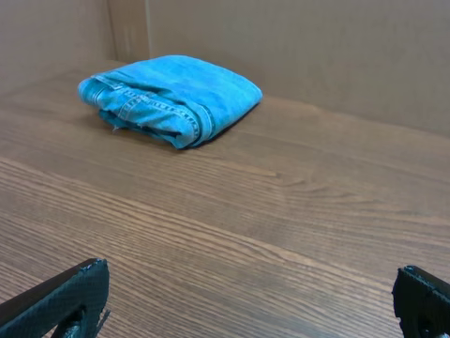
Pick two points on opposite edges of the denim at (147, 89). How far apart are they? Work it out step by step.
Actual size ≈ 21.2 cm
Edges: (98, 73), (236, 119)
Apparent size = √((236 - 98)² + (119 - 73)²) = 145 px
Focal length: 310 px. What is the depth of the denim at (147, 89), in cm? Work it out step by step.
Depth = focal length × actual size / apparent size = 310 × 21.2 / 145 = 45.3 cm
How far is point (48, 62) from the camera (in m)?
0.568
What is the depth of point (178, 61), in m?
0.551
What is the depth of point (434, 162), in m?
0.482
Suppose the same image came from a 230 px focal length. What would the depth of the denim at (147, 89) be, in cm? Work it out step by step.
Depth = focal length × actual size / apparent size = 230 × 21.2 / 145 = 33.6 cm
